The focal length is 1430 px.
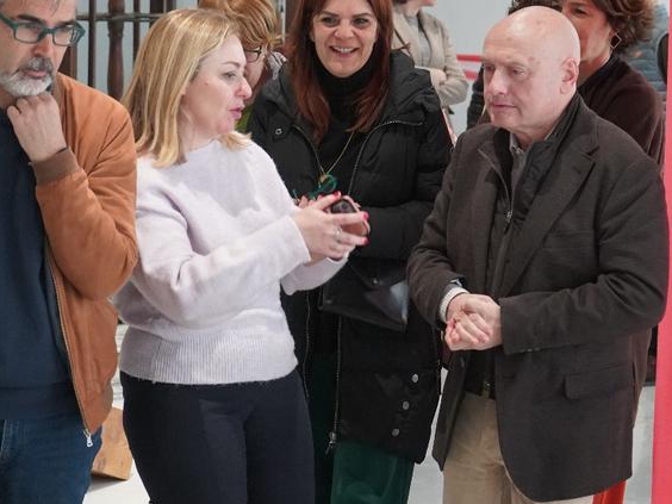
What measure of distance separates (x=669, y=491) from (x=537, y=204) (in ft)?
2.60

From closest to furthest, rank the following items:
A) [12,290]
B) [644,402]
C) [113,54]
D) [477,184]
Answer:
1. [12,290]
2. [477,184]
3. [113,54]
4. [644,402]

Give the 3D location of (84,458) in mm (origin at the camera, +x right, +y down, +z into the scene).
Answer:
(-460, 376, 2606)

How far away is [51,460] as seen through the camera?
254 centimetres

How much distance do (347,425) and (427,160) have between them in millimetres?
625

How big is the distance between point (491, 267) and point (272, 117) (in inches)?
28.0

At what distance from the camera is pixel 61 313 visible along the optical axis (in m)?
2.50

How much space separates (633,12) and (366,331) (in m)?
1.07

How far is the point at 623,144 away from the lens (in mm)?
2815

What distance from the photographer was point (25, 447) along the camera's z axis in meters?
2.52

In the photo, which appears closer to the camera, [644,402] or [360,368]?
[360,368]

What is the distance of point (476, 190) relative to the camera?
116 inches

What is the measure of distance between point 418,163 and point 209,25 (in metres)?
0.72

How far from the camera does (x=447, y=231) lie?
9.89 feet

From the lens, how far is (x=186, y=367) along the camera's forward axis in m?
2.66

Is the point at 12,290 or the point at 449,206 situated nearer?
the point at 12,290

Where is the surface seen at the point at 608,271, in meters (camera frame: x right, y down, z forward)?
(0.52, 0.04, 2.76)

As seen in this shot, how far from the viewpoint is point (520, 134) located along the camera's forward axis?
113 inches

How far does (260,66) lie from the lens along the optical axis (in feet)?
12.7

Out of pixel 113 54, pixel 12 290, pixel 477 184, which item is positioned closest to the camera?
pixel 12 290

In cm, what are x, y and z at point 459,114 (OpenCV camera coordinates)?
(88, -98, 1017)

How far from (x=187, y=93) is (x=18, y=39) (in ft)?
1.39

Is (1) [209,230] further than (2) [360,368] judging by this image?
No
